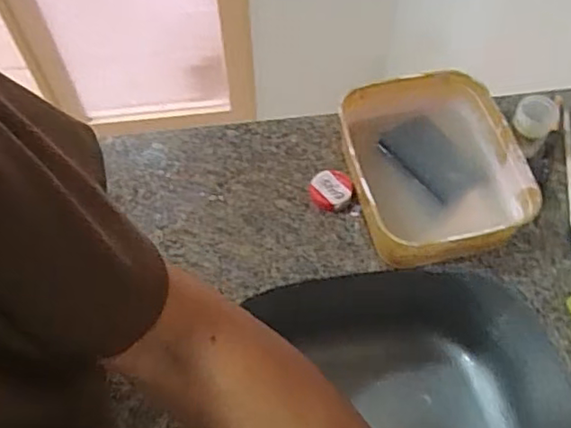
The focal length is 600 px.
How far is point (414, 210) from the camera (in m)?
0.578
